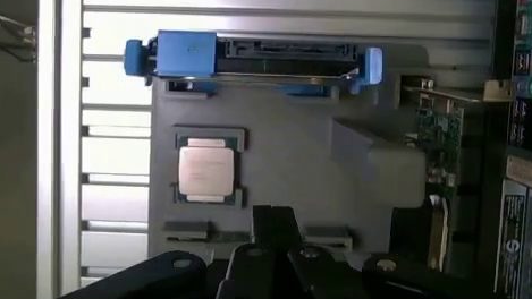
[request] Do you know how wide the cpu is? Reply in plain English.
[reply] Edge to edge, the cpu spans 4.3 centimeters.
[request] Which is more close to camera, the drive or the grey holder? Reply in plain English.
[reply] Between the drive and the grey holder, the one closer to the camera is the drive.
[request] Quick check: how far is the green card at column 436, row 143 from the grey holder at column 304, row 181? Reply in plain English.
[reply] The segment joining the green card and the grey holder has a length of 10.5 centimeters.
